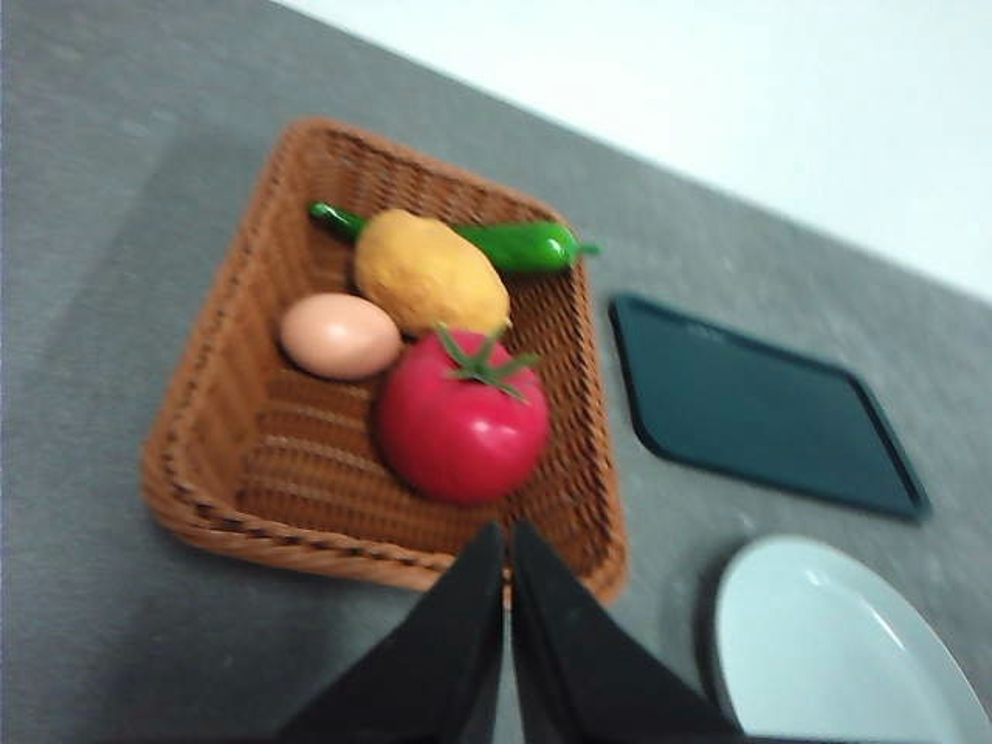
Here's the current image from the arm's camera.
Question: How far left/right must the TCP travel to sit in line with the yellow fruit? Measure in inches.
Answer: Something like 1.6 inches to the left.

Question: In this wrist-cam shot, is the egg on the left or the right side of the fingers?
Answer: Looks like left.

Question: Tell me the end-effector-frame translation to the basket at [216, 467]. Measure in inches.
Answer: Move the gripper 4.7 inches to the left, 2.6 inches down and 5.9 inches forward.

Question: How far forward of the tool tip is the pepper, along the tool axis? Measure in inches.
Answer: 12.9 inches forward.

